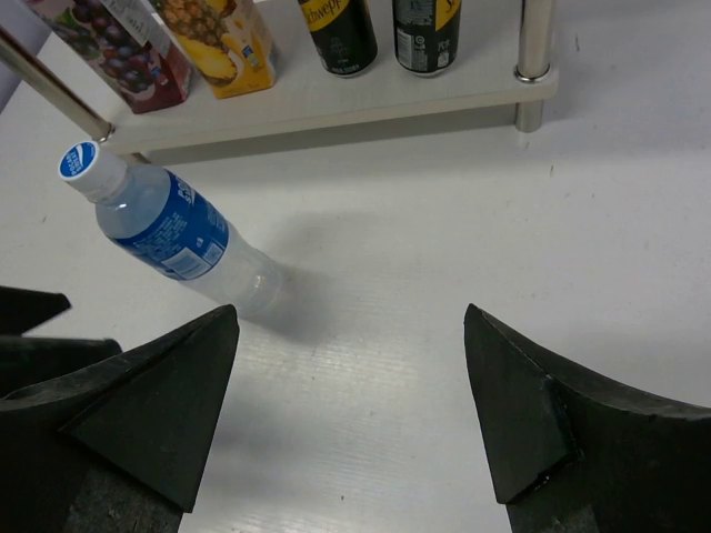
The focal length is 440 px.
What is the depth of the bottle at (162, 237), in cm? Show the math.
Real span ≈ 6.1 cm
Opposite edges: (146, 264), (194, 190)
Span in pixels = sqrt((194 - 146)^2 + (264 - 190)^2) = 88 px
Distance from the camera = focal length * real span / span in pixels = 440 * 6.1 / 88 = 30.5 cm
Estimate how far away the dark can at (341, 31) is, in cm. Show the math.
Real span ≈ 5.4 cm
Opposite edges: (314, 41), (371, 22)
Span in pixels = sqrt((371 - 314)^2 + (41 - 22)^2) = 60 px
Distance from the camera = focal length * real span / span in pixels = 440 * 5.4 / 60 = 39.6 cm
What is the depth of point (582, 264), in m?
0.354
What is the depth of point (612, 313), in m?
0.333
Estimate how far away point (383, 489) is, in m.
0.326
